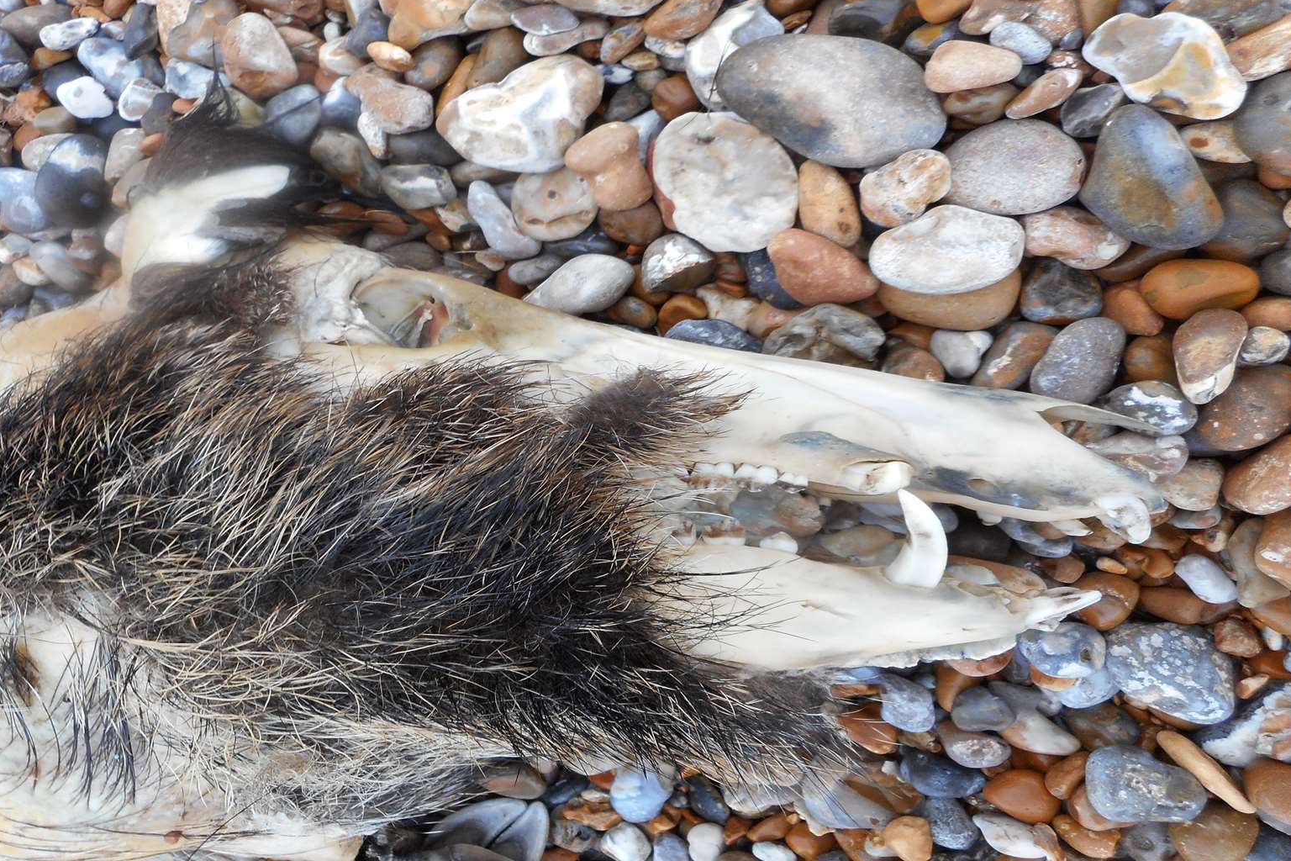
Between the brown pebble at pixel x=955, y=305 and pixel x=208, y=516, what's closest to the camera?
A) the brown pebble at pixel x=955, y=305
B) pixel x=208, y=516
B)
Given 0.3 m, is the grey pebble at pixel x=1081, y=361 nearer the camera than that?
A) Yes
B) No
A)
More than 0.4 m between the camera and the small stone at pixel x=832, y=97?
A) Yes
B) No
B)
Report the depth value at pixel x=242, y=70.
A) 0.28 m
B) 0.10 m
C) 0.14 m
D) 0.20 m
D)
Say how far the brown pebble at pixel x=955, y=305 is from the small stone at pixel x=832, y=97.
A) 0.02 m
B) 0.03 m
B)
